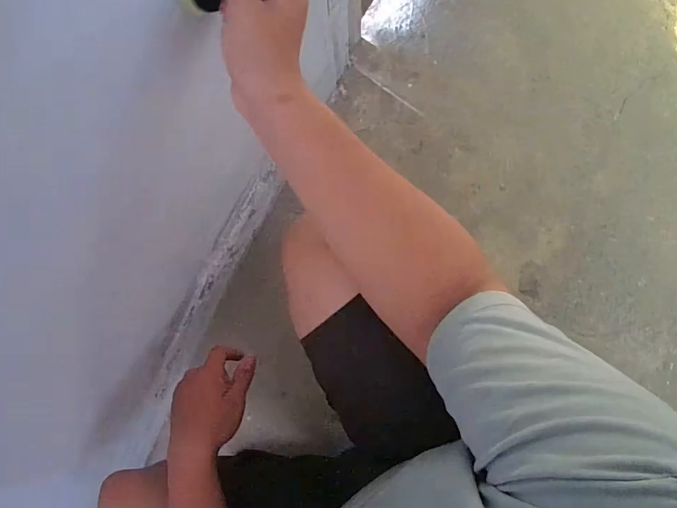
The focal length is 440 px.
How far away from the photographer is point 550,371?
0.716ft

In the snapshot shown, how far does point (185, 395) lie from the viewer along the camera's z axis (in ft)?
1.428

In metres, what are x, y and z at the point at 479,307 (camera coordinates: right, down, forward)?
(0.097, 0.038, 0.290)

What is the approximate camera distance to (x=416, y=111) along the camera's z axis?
0.800 meters

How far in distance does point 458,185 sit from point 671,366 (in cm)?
63.7

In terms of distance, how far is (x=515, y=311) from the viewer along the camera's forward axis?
0.275 metres

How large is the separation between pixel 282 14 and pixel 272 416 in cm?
70.5

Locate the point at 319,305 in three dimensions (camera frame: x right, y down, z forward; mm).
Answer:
(-17, 47, 394)

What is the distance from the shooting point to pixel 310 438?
29.22 inches

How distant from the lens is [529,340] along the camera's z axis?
0.248 m

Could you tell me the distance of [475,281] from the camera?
12.62 inches

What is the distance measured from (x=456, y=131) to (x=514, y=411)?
678mm

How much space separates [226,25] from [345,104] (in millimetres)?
561

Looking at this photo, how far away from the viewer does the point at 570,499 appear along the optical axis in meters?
0.145

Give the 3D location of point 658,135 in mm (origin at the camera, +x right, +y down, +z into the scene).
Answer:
(719, -254, 760)

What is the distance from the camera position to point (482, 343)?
0.260 metres
